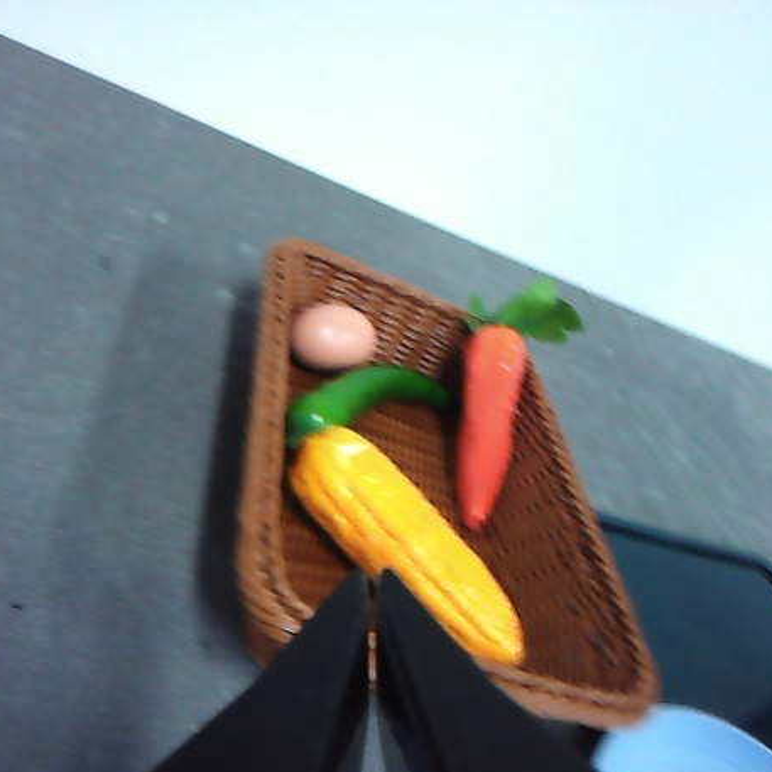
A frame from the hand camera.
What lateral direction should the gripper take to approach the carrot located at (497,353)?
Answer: right
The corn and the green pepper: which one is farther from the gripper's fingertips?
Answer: the green pepper
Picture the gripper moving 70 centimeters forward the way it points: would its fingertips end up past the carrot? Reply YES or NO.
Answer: YES
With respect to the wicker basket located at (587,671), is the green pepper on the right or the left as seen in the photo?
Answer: left
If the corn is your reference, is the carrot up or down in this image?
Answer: up
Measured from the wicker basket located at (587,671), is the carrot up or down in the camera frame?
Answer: up
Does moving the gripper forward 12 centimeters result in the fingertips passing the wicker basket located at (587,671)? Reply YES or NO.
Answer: NO
